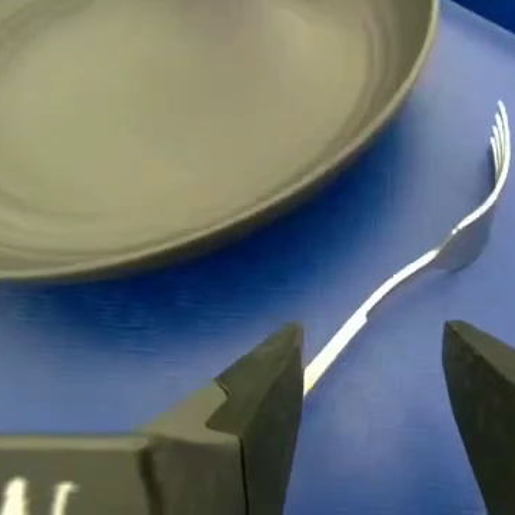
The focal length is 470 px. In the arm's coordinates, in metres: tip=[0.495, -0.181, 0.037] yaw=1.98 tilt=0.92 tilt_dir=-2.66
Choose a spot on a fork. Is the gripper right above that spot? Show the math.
Fork: at (468, 228)
Going straight down, the gripper lands at: (373, 388)
Offset right in the picture ≈ 0.035 m
Offset up in the picture ≈ 0.051 m
Picture right, in the arm's axes = (cos(yaw), sin(yaw)) = (cos(1.98), sin(1.98)) = (-0.398, 0.917)
Picture up, in the arm's axes = (-sin(yaw), cos(yaw)) = (-0.917, -0.398)
Move = offset right * picture right + offset up * picture up = 0.035 * (-0.398, 0.917) + 0.051 * (-0.917, -0.398) = (-0.061, 0.012) m
Goal = tip + move = (0.495, -0.181) + (-0.061, 0.012) = (0.434, -0.169) m
Distance to move = sqrt((-0.061)^2 + 0.012^2) = 0.062 m
Lined up (within 0.02 m)? 0.062 >= 0.02, so no
